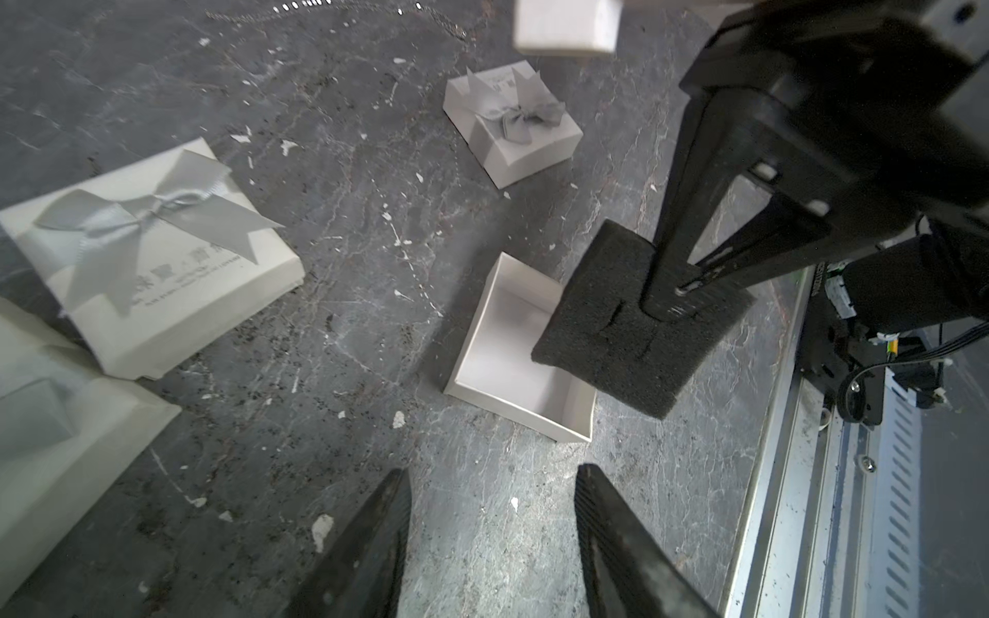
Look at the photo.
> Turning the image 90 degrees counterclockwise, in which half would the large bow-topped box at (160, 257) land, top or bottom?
bottom
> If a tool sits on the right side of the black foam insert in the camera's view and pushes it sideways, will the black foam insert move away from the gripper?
no
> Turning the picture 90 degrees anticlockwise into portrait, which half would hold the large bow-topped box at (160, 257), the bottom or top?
bottom
